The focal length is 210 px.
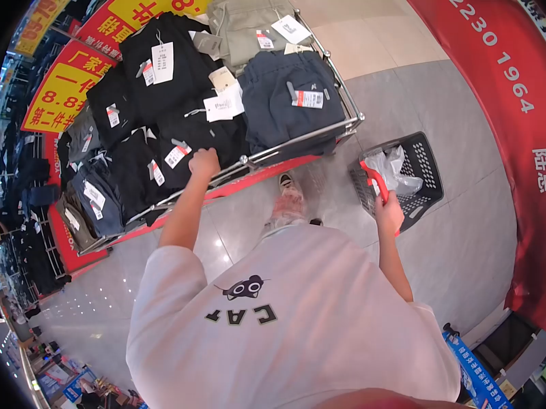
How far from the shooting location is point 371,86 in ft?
4.265

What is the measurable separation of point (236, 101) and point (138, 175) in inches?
17.09

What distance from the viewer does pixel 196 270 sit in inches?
11.80

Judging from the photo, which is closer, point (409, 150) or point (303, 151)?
point (303, 151)

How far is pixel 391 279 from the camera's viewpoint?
417mm

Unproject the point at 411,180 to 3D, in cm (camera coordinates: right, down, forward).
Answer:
(81.0, -14.1, 103.6)

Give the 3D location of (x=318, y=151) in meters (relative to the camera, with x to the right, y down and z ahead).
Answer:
(0.150, -0.175, 0.665)

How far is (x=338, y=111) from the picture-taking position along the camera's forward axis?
55.7cm

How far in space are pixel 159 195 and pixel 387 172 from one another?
119.1 cm

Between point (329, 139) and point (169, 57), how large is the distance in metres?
0.603

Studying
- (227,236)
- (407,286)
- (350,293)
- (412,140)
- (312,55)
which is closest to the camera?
(350,293)

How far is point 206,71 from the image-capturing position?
0.530m

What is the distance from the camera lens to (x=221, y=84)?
589mm

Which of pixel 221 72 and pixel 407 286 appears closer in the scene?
pixel 407 286

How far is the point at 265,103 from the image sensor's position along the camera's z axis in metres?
0.549

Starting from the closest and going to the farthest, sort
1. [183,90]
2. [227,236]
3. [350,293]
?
[350,293] → [183,90] → [227,236]

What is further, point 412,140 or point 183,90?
point 412,140

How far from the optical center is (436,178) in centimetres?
85.4

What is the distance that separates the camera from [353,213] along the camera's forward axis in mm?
1369

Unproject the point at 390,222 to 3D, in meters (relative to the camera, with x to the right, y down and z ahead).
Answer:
(0.333, 0.052, 0.528)

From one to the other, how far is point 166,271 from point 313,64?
60.4cm

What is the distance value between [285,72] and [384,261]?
579mm

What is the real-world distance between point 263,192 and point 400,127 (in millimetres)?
1152
